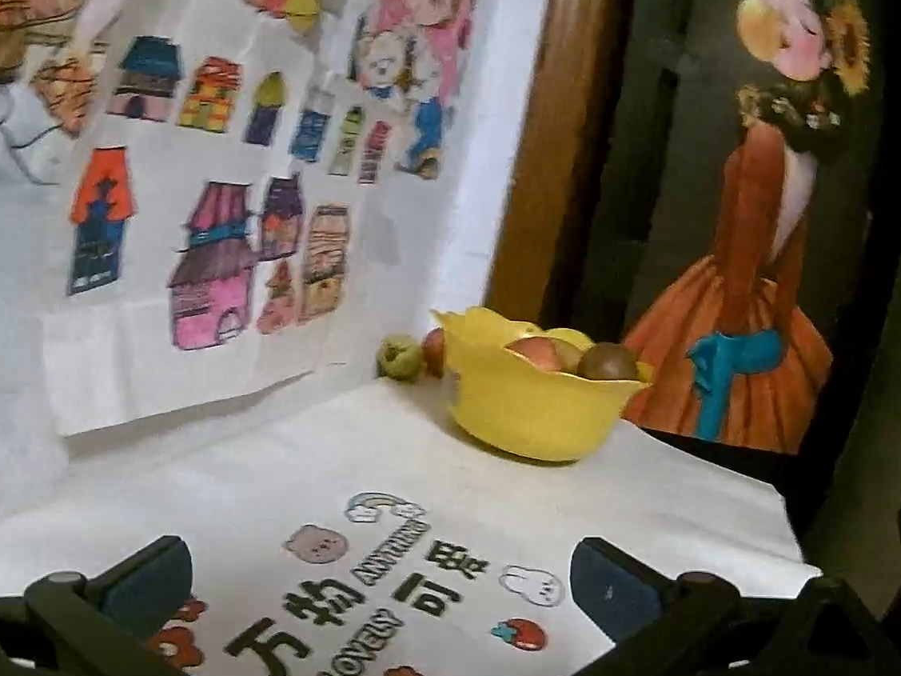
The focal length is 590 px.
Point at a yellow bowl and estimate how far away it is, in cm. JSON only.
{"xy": [528, 411], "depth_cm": 49.4}
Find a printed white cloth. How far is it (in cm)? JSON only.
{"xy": [373, 556], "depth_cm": 34.6}
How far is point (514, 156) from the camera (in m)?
0.729
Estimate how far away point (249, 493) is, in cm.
38.1
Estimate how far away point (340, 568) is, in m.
0.326
